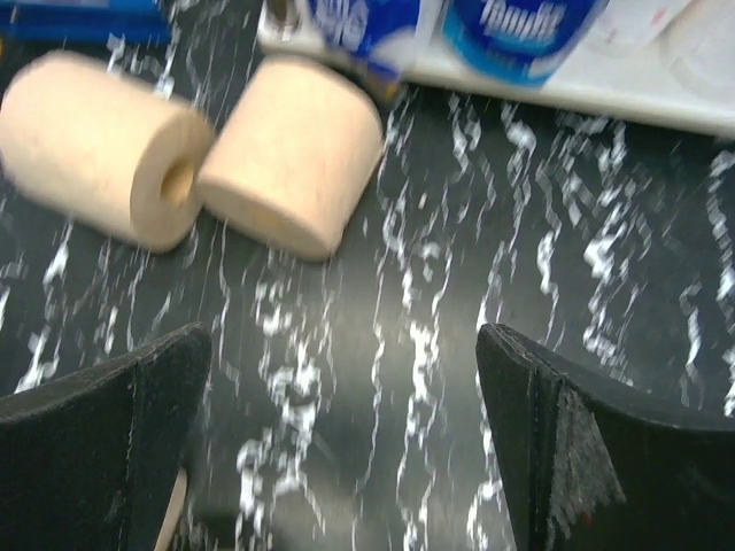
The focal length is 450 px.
1. Would pixel (x=655, y=404) be farther from the viewpoint than pixel (x=416, y=60)?
A: Yes B: No
B
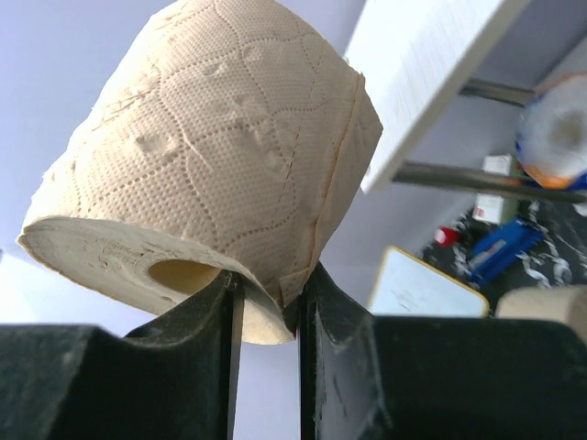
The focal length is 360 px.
2. Would pixel (x=412, y=51) be farther from the viewpoint than pixel (x=228, y=203)?
A: No B: Yes
B
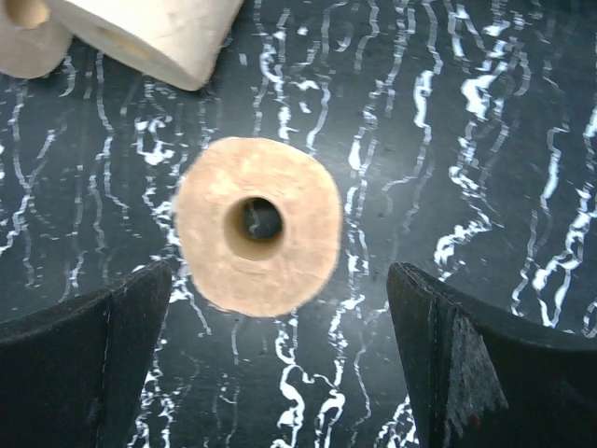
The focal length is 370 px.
3. Would pixel (x=244, y=421) be farther from the viewpoint than pixel (x=237, y=241)?
A: No B: Yes
B
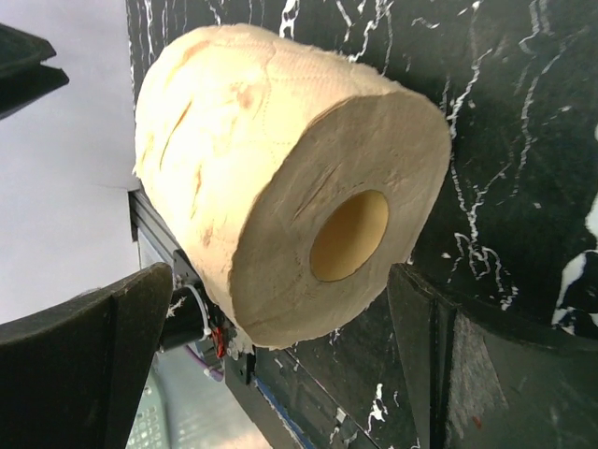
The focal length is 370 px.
4. Would pixel (x=58, y=350) be farther from the viewpoint than pixel (x=411, y=163)?
A: No B: Yes
A
